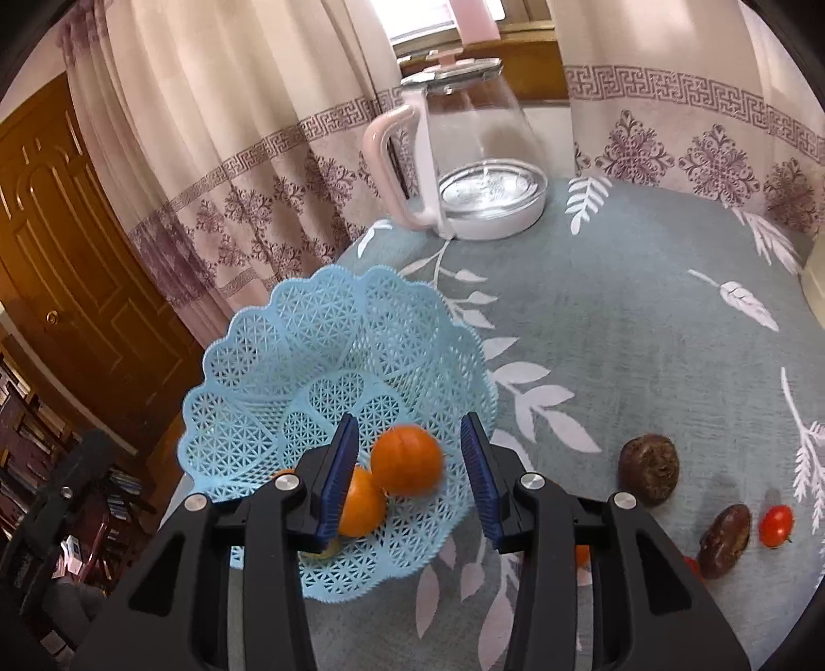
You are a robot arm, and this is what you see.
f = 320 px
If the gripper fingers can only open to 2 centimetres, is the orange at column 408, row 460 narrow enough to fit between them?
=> no
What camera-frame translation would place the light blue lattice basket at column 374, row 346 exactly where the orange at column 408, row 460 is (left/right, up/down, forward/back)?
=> right by 2.7 centimetres, down by 5.4 centimetres, back by 9.9 centimetres
